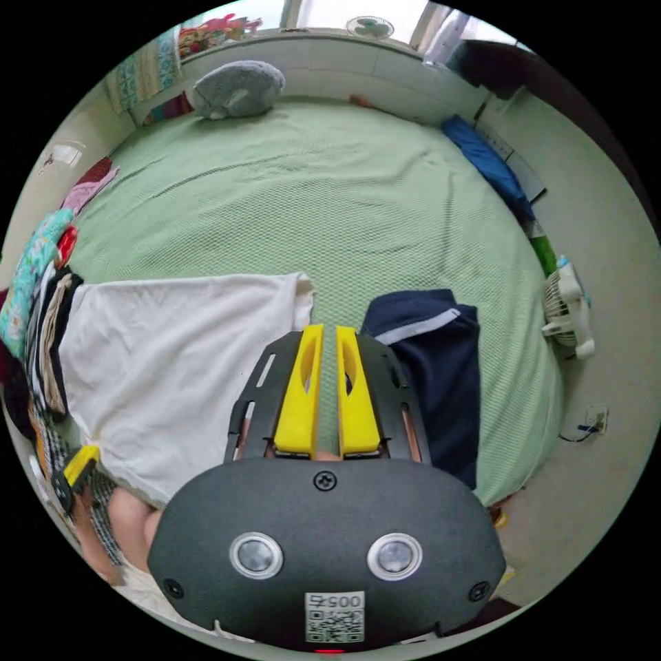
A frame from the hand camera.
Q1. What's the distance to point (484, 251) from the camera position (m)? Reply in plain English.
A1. The distance between the lens and point (484, 251) is 0.344 m.

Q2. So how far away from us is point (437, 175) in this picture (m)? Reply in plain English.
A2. Relative to the camera, point (437, 175) sits at a depth of 0.395 m.

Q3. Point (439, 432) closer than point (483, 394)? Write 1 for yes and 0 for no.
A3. 1

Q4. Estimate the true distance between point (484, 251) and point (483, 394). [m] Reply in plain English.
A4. Straight-line distance, point (484, 251) to point (483, 394): 0.323 m.

